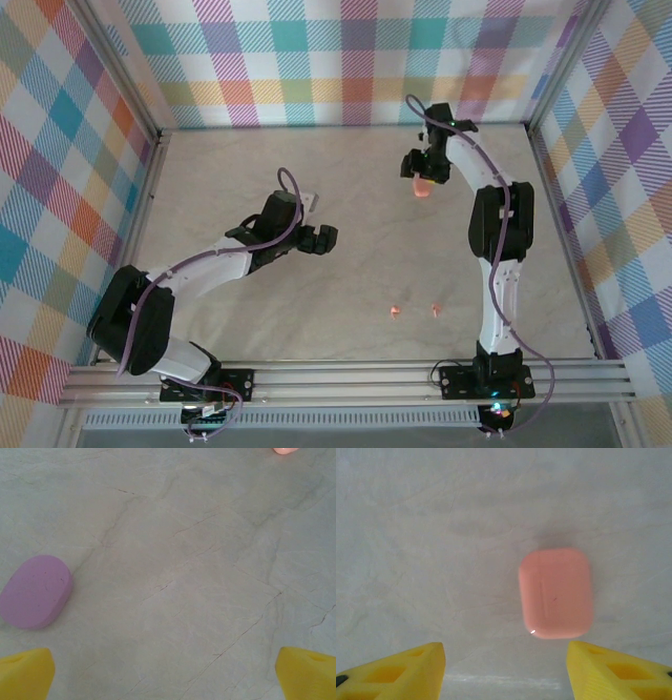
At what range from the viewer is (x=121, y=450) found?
0.840 ft

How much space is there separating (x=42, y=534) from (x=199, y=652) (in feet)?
0.595

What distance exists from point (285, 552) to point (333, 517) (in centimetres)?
10.2

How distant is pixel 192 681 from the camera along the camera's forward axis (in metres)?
0.189

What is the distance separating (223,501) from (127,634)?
0.185 metres

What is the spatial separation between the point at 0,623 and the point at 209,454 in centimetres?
29.1

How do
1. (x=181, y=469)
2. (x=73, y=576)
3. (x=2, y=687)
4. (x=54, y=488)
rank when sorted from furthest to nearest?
(x=181, y=469), (x=54, y=488), (x=73, y=576), (x=2, y=687)

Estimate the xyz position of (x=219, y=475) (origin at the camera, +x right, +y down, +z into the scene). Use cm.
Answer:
(6.4, -12.1, 27.5)

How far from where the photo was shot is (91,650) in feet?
0.592

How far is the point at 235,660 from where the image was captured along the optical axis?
0.666 feet

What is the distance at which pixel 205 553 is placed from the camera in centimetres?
23.3

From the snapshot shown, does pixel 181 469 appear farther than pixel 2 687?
Yes

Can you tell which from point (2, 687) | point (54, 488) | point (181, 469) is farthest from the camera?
point (181, 469)

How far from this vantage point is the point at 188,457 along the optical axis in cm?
27.4

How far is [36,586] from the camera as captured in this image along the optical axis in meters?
0.164

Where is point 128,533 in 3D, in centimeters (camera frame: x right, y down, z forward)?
(-3.9, -4.1, 22.3)

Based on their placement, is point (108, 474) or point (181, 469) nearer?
point (108, 474)

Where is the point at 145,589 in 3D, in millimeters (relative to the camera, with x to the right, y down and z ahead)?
(-22, 15, 207)

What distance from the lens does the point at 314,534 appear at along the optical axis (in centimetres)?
27.5

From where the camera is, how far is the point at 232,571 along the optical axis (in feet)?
0.764

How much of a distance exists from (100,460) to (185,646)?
0.219 meters

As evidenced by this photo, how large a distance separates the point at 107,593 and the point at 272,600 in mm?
167
